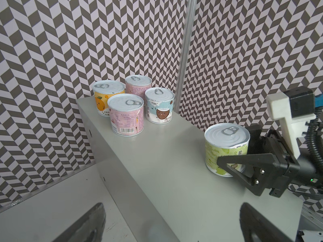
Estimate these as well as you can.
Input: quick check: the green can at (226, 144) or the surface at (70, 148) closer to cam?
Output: The green can at (226, 144) is the nearer one.
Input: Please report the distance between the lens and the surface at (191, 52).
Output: The depth is 30.3 in.
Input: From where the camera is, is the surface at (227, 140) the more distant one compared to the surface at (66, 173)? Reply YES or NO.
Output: NO.
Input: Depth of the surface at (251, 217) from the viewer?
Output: 2.7 in, roughly.
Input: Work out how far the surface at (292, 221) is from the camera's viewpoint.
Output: Roughly 7.4 in from the viewpoint.
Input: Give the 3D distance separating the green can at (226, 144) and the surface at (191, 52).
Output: About 26.8 in, straight-line.
